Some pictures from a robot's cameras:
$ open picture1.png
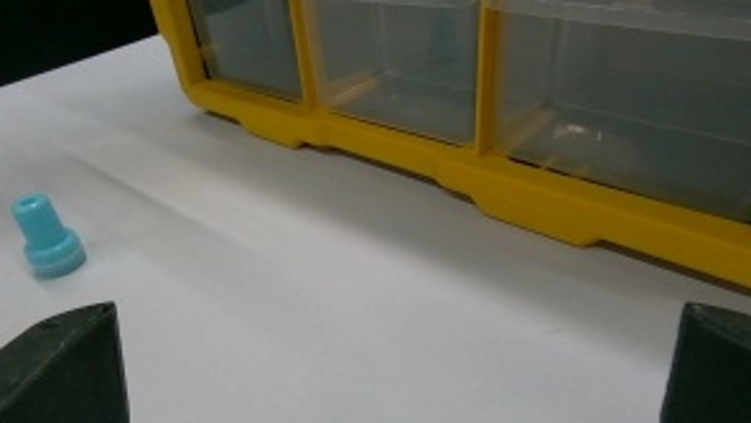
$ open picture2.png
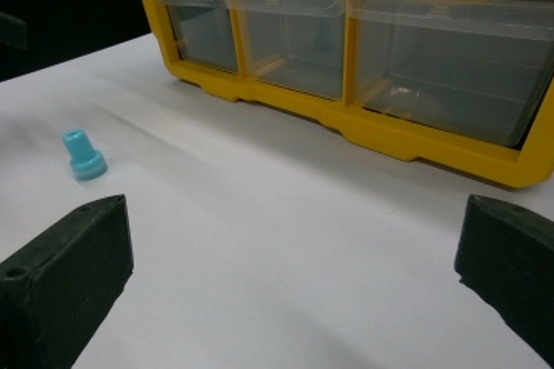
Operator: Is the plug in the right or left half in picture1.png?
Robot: left
